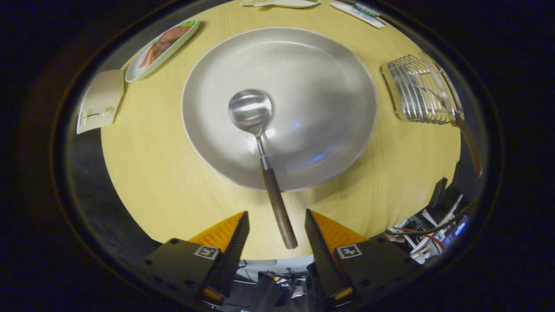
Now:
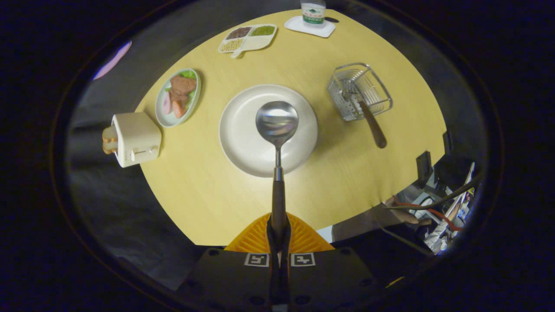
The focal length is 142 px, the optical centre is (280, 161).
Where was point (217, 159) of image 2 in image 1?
[172, 135]
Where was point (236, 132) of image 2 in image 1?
[213, 90]
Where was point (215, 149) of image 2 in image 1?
[173, 118]
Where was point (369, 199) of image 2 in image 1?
[383, 227]
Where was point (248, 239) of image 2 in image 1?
on the gripper
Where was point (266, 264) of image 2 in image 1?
on the gripper
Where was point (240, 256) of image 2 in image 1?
on the gripper
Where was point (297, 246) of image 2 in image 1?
on the gripper
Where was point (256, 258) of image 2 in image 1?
on the gripper
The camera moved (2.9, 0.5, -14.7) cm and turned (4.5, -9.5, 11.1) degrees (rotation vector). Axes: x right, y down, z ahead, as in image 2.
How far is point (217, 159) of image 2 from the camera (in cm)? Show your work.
Match in image 1: (172, 135)
Lens distortion: too large to triangulate
Depth by eye ≈ 32.4 cm
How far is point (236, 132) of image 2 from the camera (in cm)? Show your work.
Match in image 1: (213, 90)
Lens distortion: too large to triangulate
Depth by eye ≈ 29.3 cm
